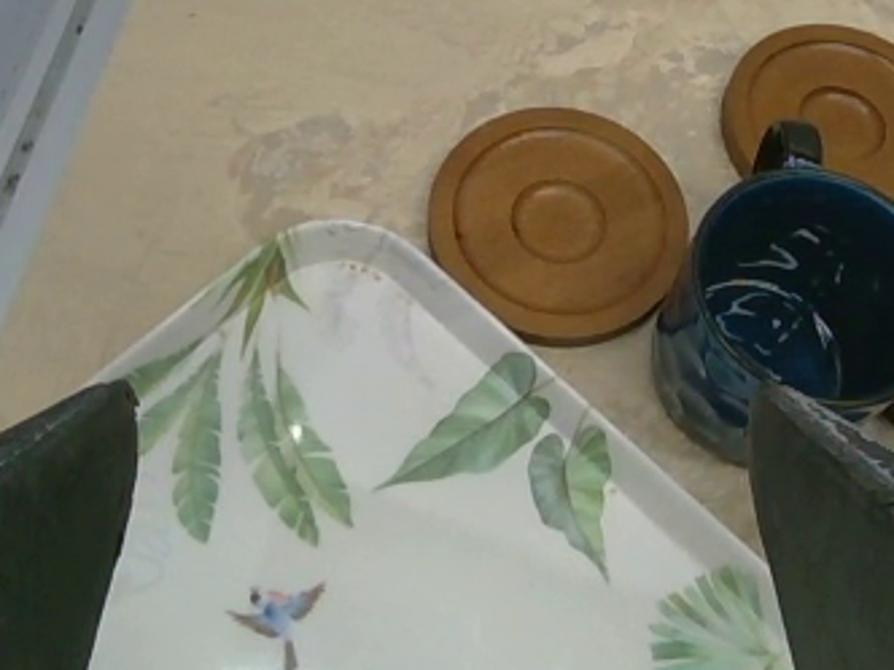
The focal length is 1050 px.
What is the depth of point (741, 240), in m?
0.39
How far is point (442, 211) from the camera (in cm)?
43.7
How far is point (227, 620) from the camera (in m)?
0.36
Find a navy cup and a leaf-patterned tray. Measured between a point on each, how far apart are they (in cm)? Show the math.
Navy cup: pixel (811, 286), depth ≈ 40.4 cm
Leaf-patterned tray: pixel (410, 587), depth ≈ 37.1 cm
Difference in the image plane ≈ 18.5 cm
Depth difference = 40.4 - 37.1 = 3.3 cm
Total distance = √(difference in the image plane² + depth difference²) = √(18.5² + 3.3²) = 18.8 cm
